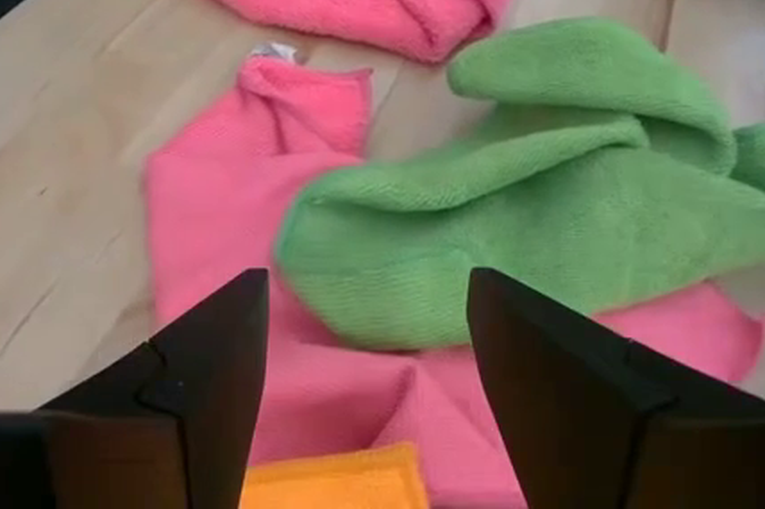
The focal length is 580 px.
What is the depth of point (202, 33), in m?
0.314
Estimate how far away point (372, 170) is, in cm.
23.7
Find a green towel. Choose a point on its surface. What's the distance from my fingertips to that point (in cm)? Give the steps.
Where the fingertips would meet: pixel (380, 290), depth ≈ 10.9 cm
Green towel: pixel (603, 195), depth ≈ 22.9 cm
Ahead = object depth - fingertip depth = 22.9 - 10.9 = 12.0 cm
Right of the fingertips ≈ 10.0 cm
Down from the fingertips ≈ -1.7 cm
Distance = √(ahead² + right² + down²) = √(12.0² + 10.0² + (-1.7)²) = 15.7 cm
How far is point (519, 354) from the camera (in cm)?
8.5
